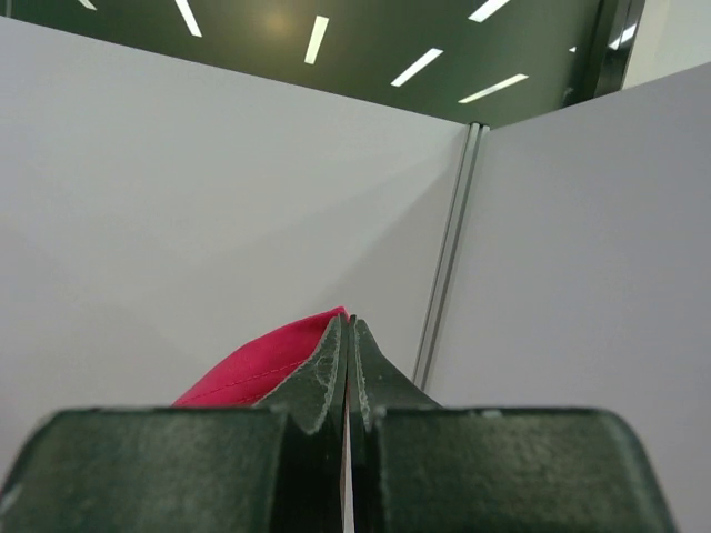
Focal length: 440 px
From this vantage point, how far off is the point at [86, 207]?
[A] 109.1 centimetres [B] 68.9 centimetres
[B] 68.9 centimetres
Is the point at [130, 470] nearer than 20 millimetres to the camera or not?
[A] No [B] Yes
[A] No
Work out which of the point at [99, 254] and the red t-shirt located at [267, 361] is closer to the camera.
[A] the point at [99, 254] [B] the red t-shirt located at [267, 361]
[B] the red t-shirt located at [267, 361]
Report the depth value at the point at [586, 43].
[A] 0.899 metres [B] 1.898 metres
[B] 1.898 metres
